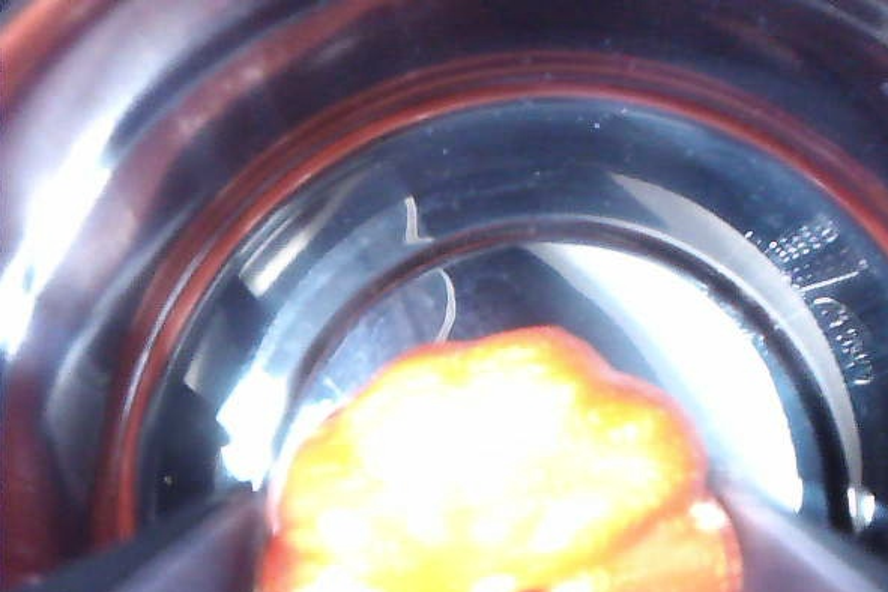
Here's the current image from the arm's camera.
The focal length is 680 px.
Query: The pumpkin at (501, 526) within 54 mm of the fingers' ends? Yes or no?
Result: yes
